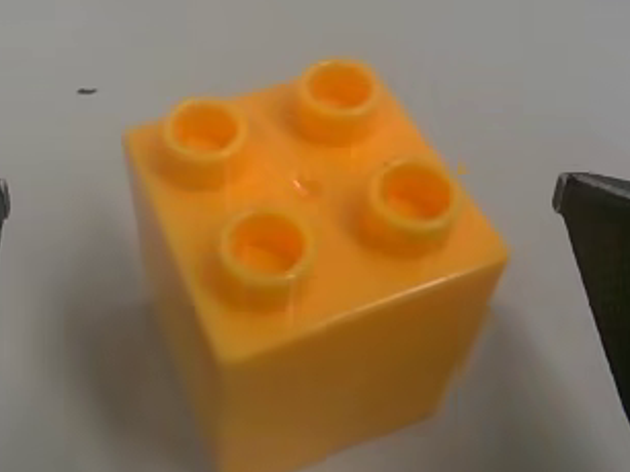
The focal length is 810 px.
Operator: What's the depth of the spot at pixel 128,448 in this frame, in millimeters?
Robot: Approximately 112 millimeters.
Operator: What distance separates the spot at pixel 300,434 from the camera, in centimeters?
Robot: Approximately 10.3 centimeters.
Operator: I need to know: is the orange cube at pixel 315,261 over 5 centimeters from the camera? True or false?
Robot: True.
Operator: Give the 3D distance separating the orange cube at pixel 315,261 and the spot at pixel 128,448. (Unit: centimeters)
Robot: Approximately 4.2 centimeters.
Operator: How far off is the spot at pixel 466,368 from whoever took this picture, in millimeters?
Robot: Approximately 120 millimeters.
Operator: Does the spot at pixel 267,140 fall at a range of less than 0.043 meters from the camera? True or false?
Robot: False.
